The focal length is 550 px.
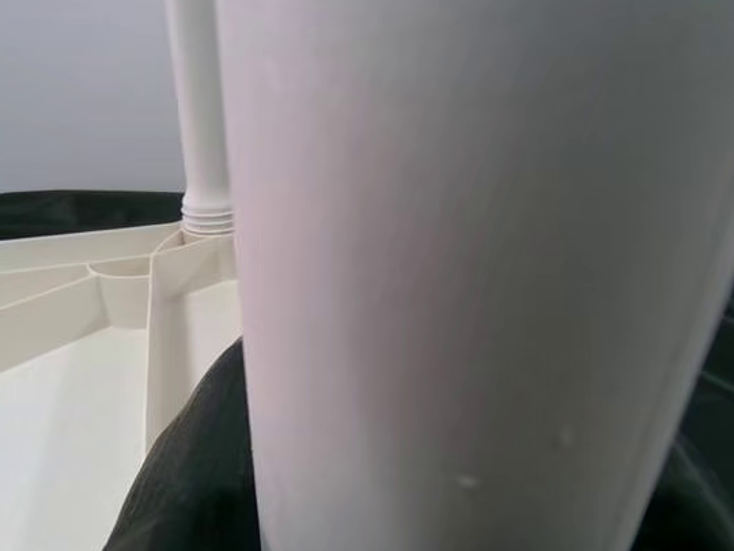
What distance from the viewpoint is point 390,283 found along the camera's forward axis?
0.05 m

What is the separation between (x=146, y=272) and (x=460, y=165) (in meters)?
0.33

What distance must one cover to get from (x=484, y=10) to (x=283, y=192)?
0.072ft

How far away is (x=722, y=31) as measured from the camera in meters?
0.04

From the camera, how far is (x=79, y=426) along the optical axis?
24.1 cm

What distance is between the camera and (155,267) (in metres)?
0.34

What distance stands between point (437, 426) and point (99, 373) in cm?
27.0

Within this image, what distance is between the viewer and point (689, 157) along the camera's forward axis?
0.05 m

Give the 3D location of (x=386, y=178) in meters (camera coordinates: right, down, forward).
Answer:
(0.002, -0.008, 0.045)

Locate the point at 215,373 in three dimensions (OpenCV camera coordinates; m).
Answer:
(-0.021, 0.013, 0.075)

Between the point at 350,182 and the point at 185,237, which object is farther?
the point at 185,237

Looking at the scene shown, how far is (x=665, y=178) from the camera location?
0.155 feet

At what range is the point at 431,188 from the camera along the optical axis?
45 millimetres

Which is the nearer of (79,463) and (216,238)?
(79,463)

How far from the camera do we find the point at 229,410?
0.217 feet

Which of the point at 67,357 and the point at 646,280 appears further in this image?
the point at 67,357

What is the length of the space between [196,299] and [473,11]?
312 mm

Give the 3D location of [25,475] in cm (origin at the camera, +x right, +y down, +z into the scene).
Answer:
(-13.7, 8.0, 21.3)

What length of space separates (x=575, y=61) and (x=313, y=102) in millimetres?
20

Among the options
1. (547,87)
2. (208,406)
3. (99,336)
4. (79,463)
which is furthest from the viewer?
(99,336)

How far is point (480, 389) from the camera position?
51 millimetres

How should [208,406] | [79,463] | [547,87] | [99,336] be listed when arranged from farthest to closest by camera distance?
[99,336], [79,463], [208,406], [547,87]
